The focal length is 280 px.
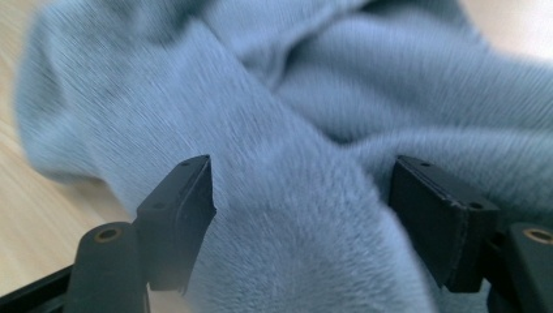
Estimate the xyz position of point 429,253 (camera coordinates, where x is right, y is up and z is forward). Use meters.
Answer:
(0.043, -0.027, 0.079)

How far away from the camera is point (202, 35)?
0.159m

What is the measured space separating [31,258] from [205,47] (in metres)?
0.141

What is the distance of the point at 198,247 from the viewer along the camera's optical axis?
0.085 m

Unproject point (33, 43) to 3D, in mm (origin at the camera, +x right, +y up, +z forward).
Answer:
(-135, 63, 157)

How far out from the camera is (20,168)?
0.581 feet

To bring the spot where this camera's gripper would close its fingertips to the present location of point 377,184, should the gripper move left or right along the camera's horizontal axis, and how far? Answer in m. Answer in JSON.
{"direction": "right", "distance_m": 0.026}

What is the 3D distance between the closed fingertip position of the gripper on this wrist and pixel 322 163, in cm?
2.0

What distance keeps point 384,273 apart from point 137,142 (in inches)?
4.41

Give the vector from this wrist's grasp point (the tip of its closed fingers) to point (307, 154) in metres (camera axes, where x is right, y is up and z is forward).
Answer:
(0.002, 0.007, -0.016)

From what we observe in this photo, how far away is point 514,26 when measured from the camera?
17.6 cm

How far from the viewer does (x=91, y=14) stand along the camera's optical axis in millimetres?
158

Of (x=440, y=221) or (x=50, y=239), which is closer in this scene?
(x=440, y=221)

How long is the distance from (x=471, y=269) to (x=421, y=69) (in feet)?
0.254

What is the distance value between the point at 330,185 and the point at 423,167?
29mm

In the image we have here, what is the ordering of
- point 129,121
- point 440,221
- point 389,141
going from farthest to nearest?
point 129,121 > point 389,141 > point 440,221

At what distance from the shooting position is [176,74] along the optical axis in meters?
0.148

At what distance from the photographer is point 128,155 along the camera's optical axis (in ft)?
0.412

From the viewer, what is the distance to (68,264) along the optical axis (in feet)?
0.455

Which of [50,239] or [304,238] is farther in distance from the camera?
[50,239]

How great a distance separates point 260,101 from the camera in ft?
0.386

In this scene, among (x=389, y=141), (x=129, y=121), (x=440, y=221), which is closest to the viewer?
(x=440, y=221)

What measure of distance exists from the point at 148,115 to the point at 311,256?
10.1 cm

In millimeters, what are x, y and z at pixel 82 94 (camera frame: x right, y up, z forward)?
(-96, 31, 140)

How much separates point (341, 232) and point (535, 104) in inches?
3.05

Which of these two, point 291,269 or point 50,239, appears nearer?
point 291,269

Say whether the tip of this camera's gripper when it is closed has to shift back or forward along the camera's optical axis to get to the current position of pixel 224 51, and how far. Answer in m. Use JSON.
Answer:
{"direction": "forward", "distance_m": 0.030}
